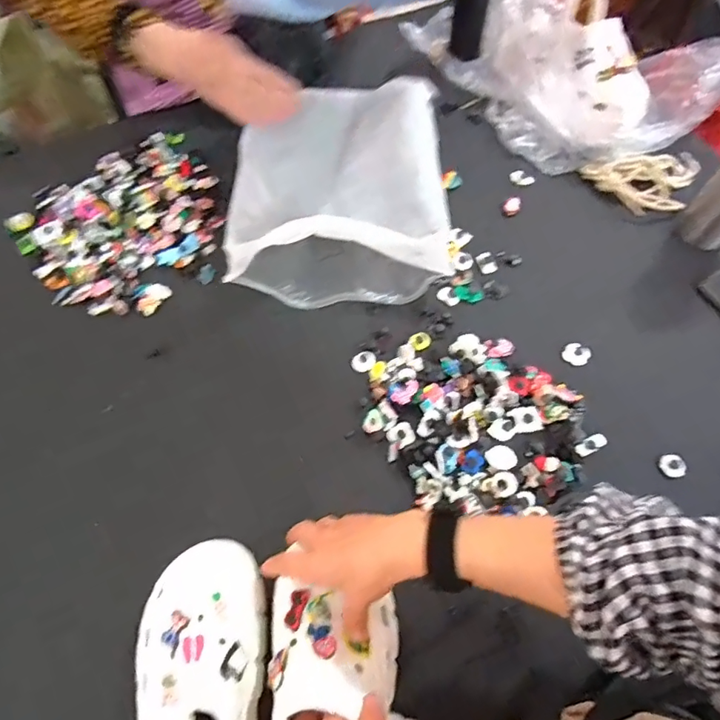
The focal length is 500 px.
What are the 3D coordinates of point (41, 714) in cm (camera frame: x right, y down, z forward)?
(-58.1, 64.6, 91.0)

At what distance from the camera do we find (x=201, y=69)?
2.050ft

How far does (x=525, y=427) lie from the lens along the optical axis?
57.0 centimetres

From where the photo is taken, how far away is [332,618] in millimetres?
425

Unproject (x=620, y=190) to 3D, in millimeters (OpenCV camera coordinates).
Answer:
(361, -236, 692)

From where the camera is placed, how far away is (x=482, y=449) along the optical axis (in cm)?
56.0

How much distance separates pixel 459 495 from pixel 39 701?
932 mm

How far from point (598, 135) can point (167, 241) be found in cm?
61.5

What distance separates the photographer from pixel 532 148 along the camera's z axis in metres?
0.744

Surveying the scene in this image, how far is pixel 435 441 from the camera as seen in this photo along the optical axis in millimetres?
562

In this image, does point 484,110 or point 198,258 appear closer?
point 198,258

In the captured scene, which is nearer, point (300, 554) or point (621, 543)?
point (621, 543)

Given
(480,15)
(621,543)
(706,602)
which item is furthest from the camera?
(480,15)

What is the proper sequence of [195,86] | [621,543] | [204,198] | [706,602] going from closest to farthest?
1. [706,602]
2. [621,543]
3. [195,86]
4. [204,198]

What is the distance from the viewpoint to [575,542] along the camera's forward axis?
0.294 meters

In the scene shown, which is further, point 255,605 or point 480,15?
point 480,15

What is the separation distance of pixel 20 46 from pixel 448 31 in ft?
2.637

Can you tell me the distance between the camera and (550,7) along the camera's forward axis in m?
0.739

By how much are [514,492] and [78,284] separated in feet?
1.954

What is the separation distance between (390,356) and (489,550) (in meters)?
0.320

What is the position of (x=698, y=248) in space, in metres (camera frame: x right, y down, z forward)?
(0.453, -0.149, 0.667)

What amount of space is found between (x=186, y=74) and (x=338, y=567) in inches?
23.73

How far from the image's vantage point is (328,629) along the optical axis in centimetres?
42.1
